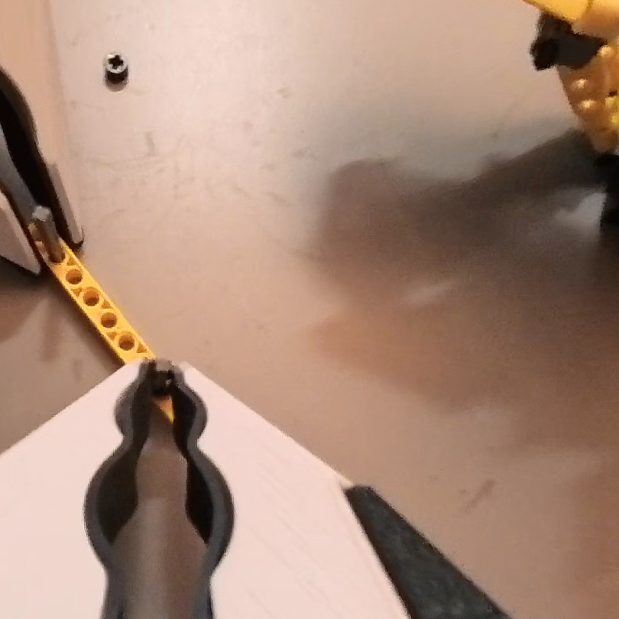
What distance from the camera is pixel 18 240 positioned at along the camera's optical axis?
15.6 centimetres

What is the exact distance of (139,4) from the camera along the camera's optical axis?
0.210 m

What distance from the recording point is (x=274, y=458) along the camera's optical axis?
100mm

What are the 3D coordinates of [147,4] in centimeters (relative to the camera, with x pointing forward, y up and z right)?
(21.0, 9.3, -5.4)

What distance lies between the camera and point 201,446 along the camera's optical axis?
100 millimetres

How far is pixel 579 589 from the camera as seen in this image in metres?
0.175

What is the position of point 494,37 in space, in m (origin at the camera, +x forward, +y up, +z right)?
(0.232, 0.080, 0.053)

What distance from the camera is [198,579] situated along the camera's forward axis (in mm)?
152

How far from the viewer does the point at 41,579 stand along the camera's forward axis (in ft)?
0.224

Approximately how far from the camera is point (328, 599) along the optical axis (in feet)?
0.242

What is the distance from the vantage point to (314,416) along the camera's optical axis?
176mm

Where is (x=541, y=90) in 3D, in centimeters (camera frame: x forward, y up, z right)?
(22.8, 6.3, 6.6)
